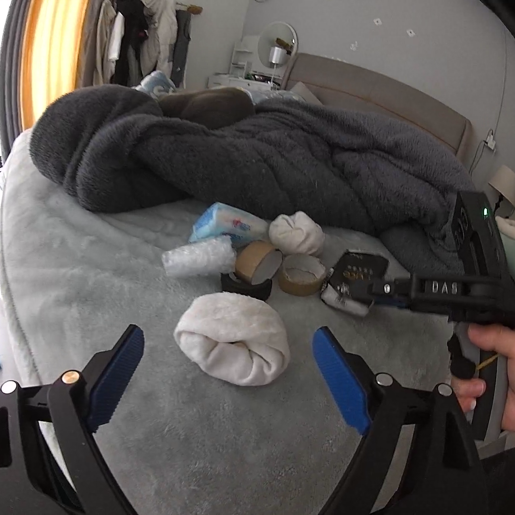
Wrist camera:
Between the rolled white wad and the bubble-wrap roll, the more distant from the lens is the bubble-wrap roll.
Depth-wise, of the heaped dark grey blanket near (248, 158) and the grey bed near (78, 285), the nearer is the grey bed.
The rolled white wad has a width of 7 centimeters.
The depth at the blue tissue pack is 21 centimeters.
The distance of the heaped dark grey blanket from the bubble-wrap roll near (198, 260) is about 19 centimeters.
